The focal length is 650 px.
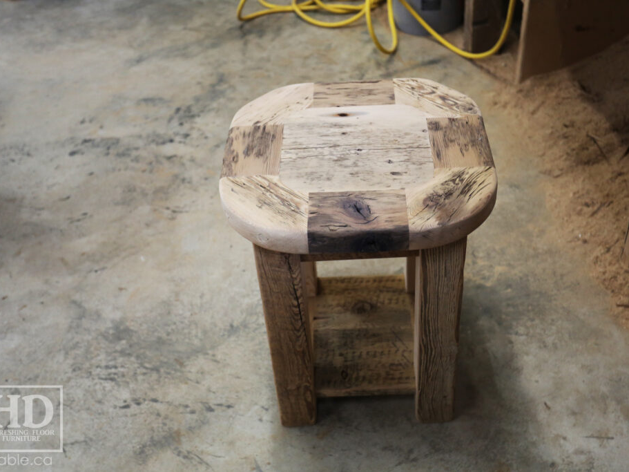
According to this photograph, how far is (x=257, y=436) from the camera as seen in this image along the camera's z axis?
1528mm

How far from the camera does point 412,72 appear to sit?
2802mm

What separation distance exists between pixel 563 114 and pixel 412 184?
4.69ft

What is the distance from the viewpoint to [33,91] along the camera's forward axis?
2917 mm

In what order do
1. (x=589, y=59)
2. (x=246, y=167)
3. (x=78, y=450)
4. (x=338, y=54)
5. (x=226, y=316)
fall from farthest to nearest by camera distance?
1. (x=338, y=54)
2. (x=589, y=59)
3. (x=226, y=316)
4. (x=78, y=450)
5. (x=246, y=167)

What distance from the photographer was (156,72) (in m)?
2.99

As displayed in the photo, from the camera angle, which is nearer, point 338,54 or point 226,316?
point 226,316

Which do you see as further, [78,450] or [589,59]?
[589,59]

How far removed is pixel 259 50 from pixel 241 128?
5.88 feet

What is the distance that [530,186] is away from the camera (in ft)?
7.08

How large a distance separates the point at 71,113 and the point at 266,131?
1.66m

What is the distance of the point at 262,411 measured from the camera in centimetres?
158

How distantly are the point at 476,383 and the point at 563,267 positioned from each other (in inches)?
20.0

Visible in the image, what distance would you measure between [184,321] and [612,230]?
1297mm

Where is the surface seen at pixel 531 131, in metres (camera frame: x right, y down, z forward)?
(0.80, -0.38, 2.38)

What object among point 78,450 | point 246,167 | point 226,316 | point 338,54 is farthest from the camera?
point 338,54

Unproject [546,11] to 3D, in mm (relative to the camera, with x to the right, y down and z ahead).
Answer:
(853, -825, 2375)

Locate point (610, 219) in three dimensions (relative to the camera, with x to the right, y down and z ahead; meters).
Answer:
(0.91, -0.05, 1.99)

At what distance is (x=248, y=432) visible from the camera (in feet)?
5.05

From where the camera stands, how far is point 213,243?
2.07 m

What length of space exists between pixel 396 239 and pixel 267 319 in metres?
0.35

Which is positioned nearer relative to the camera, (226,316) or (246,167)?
(246,167)

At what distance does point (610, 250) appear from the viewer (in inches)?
74.7
